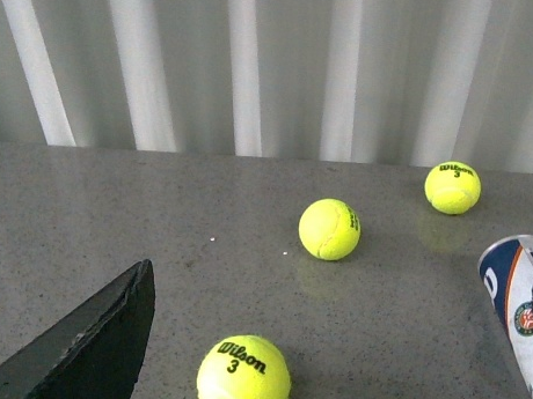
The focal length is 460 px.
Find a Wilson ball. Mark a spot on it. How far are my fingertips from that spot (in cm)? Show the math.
Where the fingertips would meet: pixel (337, 280), depth ≈ 10.2 cm
Wilson ball: pixel (242, 382), depth ≈ 31.7 cm
Ahead = object depth - fingertip depth = 31.7 - 10.2 = 21.5 cm
Right of the fingertips ≈ -4.6 cm
Down from the fingertips ≈ 11.6 cm
Straight-line distance = sqrt(ahead^2 + right^2 + down^2) = sqrt(21.5^2 + (-4.6)^2 + 11.6^2) = 24.9 cm
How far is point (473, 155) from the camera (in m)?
0.72
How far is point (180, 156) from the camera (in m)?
0.71
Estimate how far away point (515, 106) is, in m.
0.68
